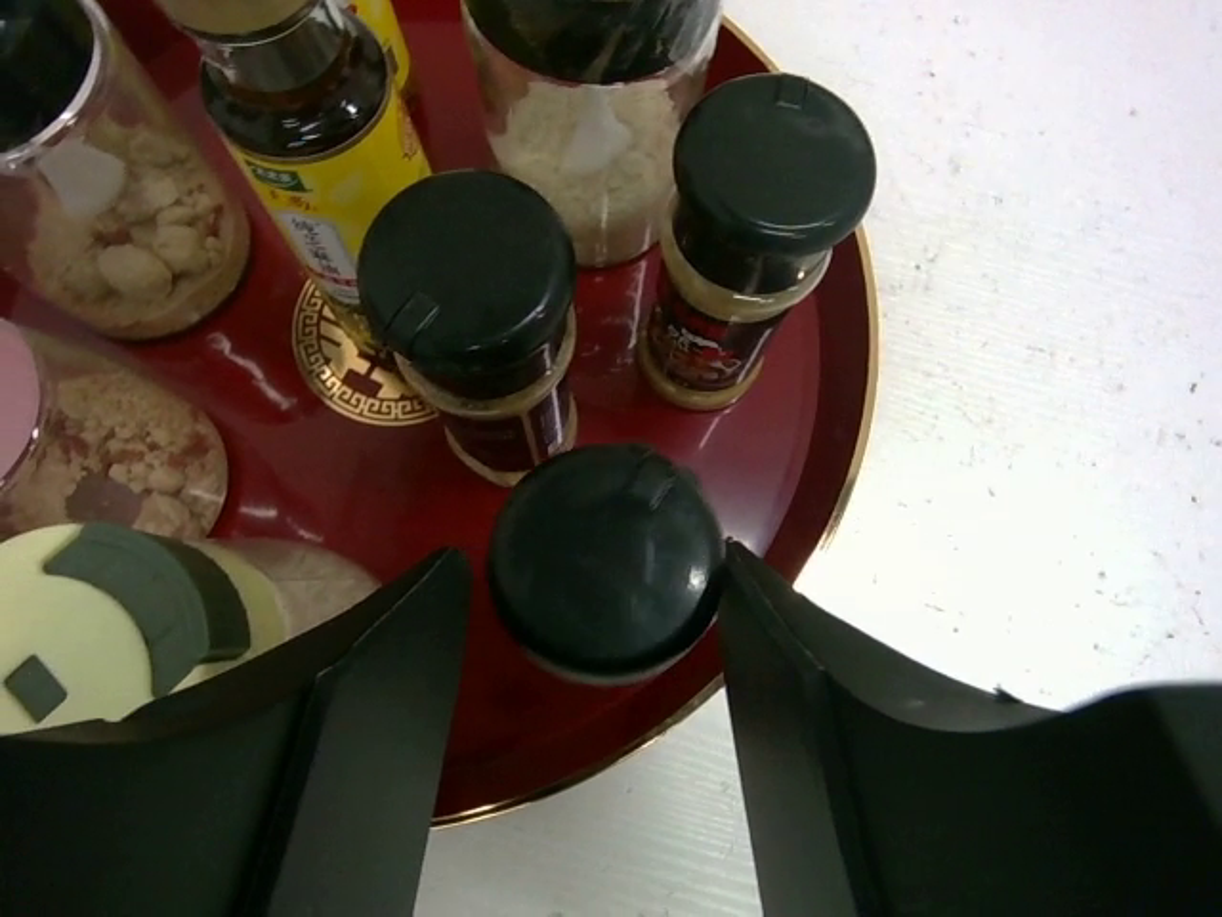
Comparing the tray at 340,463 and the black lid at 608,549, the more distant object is the tray.
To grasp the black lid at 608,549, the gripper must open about 4.1 centimetres.
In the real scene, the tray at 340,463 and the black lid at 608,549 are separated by 13.6 centimetres, point to point.
